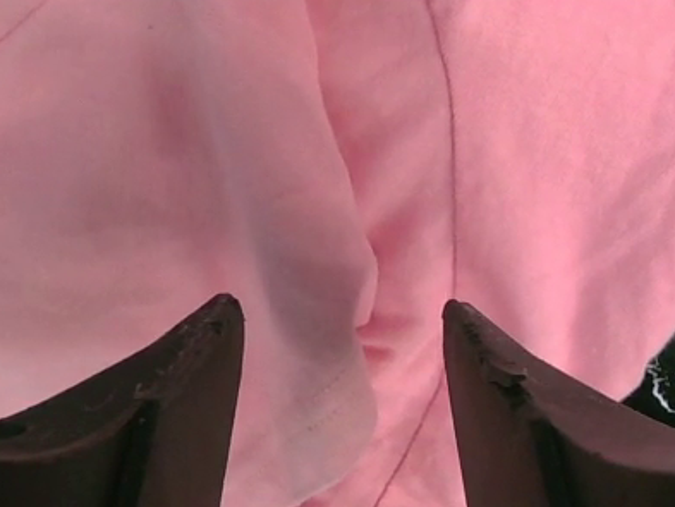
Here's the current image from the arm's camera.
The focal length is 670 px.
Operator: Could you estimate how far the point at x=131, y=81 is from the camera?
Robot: about 15.4 centimeters
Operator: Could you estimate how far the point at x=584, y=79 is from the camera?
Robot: about 14.6 centimeters
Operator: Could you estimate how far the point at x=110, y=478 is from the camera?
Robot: about 6.5 centimeters
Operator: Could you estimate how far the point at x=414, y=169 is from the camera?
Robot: about 16.1 centimeters
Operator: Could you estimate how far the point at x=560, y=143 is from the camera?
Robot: about 15.3 centimeters
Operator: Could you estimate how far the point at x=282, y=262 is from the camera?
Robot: about 16.3 centimeters
